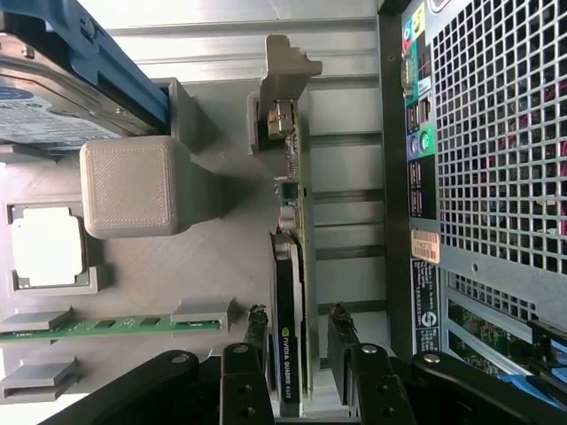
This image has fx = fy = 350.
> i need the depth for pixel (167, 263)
about 239 mm
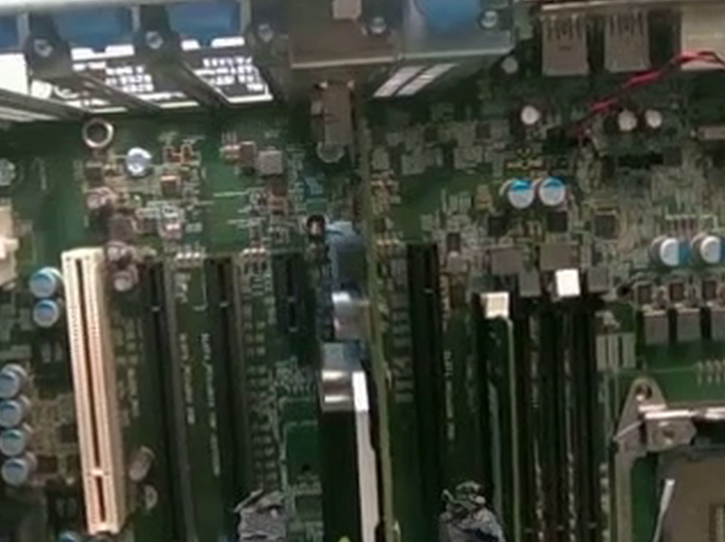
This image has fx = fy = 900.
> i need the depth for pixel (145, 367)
about 277 mm
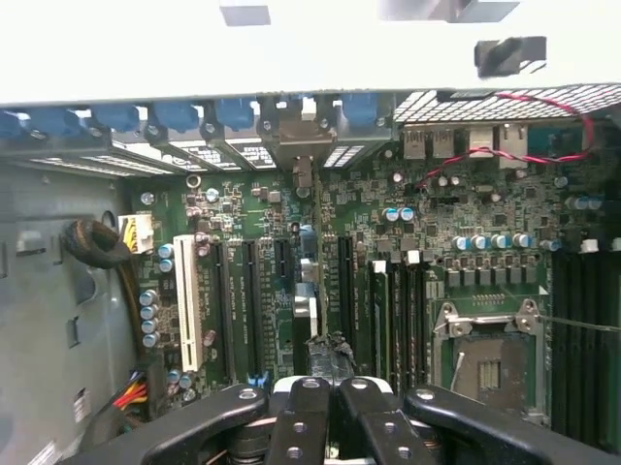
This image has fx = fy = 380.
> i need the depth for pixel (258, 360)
about 253 mm
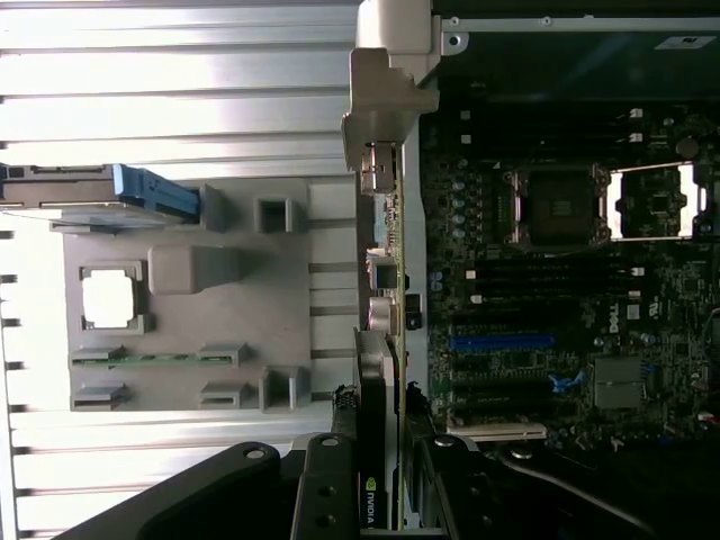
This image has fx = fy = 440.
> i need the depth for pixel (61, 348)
about 405 mm
